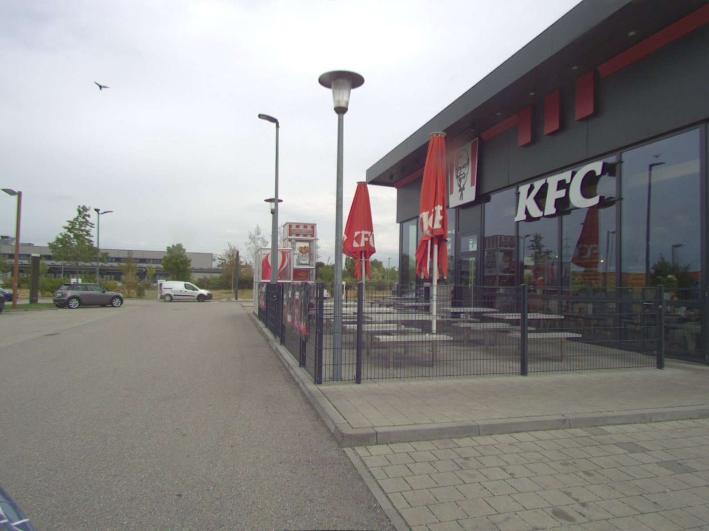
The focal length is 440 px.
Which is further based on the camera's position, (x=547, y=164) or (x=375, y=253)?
(x=375, y=253)

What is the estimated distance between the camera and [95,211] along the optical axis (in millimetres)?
28140

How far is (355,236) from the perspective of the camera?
12.8 metres

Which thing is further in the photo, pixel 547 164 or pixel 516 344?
pixel 547 164

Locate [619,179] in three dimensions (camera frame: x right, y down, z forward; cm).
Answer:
(546, -173, 940)

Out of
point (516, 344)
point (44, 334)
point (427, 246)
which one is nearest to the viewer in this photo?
point (427, 246)

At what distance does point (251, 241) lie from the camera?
60.4 m

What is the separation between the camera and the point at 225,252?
57.1 meters

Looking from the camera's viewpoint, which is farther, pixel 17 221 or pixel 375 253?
pixel 17 221

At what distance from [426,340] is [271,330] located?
12.9ft

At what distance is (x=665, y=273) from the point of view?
40260 mm

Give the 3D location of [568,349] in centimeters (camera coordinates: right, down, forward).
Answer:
(433, 166, 917)

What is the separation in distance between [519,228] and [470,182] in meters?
2.58

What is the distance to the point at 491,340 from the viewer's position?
409 inches

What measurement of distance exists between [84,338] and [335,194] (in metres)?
9.41

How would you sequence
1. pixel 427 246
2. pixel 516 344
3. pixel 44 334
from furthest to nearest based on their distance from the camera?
pixel 44 334 > pixel 516 344 > pixel 427 246

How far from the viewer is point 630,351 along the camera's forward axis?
357 inches

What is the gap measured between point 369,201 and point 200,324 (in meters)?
7.26

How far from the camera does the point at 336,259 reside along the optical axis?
597 centimetres

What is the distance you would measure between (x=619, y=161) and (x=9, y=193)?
25664mm

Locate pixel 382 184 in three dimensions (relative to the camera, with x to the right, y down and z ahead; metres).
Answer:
(1.35, -3.80, 21.46)

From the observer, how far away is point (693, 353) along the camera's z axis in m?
7.81

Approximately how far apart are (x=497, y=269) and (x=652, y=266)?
28589 millimetres
